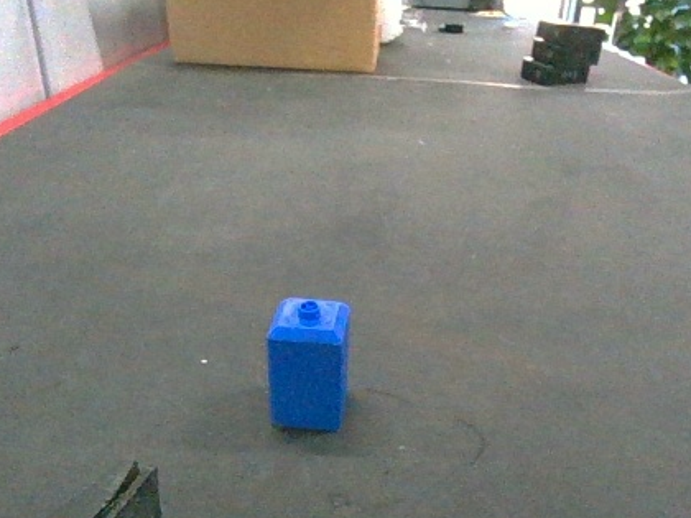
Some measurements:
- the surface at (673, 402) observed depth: 44.9 centimeters
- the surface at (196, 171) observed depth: 88.7 centimeters
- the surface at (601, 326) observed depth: 54.6 centimeters
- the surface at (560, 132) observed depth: 111.6 centimeters
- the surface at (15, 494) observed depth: 36.7 centimeters
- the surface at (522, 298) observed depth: 58.7 centimeters
